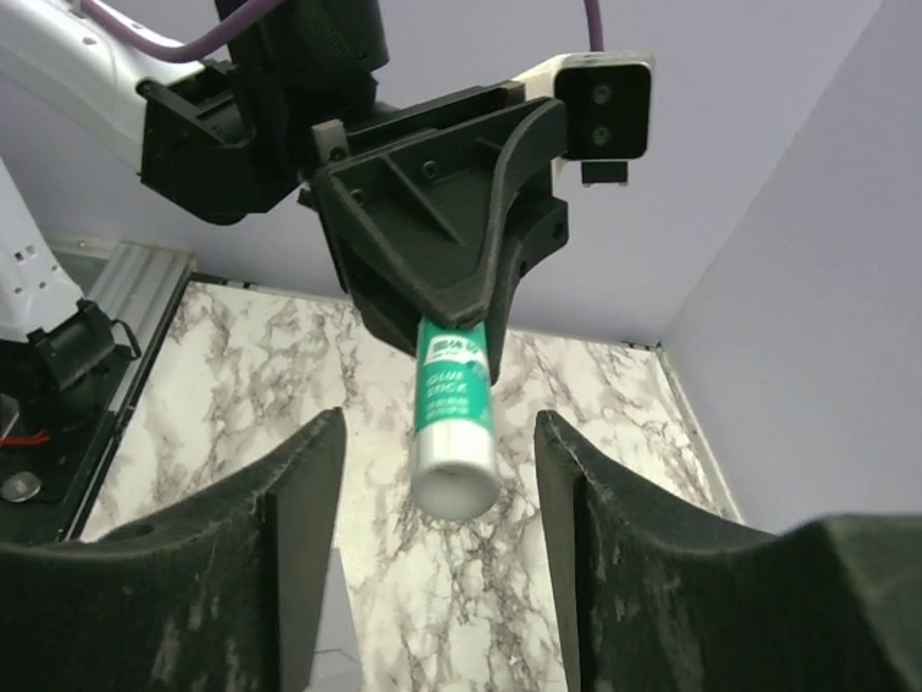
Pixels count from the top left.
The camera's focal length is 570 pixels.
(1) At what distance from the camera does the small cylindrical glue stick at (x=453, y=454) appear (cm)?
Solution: 12
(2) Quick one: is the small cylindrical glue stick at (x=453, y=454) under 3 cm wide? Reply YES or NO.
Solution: YES
